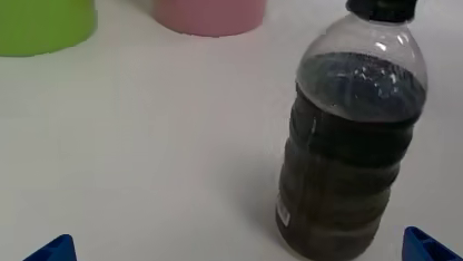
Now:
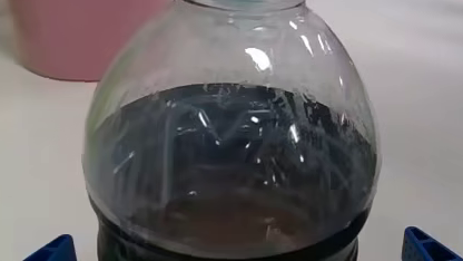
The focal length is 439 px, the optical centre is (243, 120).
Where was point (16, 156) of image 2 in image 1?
[171, 89]
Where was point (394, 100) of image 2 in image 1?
[440, 66]
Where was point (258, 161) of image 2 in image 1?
[378, 88]
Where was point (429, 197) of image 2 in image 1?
[456, 135]
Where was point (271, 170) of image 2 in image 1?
[382, 92]
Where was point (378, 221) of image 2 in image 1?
[419, 147]
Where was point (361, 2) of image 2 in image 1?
out of view
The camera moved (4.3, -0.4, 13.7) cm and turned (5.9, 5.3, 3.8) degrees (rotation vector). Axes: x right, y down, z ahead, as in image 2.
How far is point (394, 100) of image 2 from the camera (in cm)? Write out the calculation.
In image 1: (440, 66)
Lens distortion: small
With the camera's turn undone = (440, 66) rotated by (-5.9, -5.3, -3.8) degrees = (389, 102)
Parallax in x = 389 - 394 = -5 px, too small to triangulate
Depth by eye ~ 38.9 cm
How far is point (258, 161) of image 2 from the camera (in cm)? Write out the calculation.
In image 1: (378, 88)
Lens distortion: small
With the camera's turn undone = (378, 88) rotated by (-5.9, -5.3, -3.8) degrees = (333, 126)
Parallax in x = 333 - 258 = 75 px
Pixels from centre = 333 - 243 = 90 px
Depth = (focal length * move right - pixels from centre * move ahead) / parallax = (439 * 4.3 - 90 * 13.7) / 75 = (1887.7 - 1233) / 75 = 654.7 / 75 = 8.7 cm
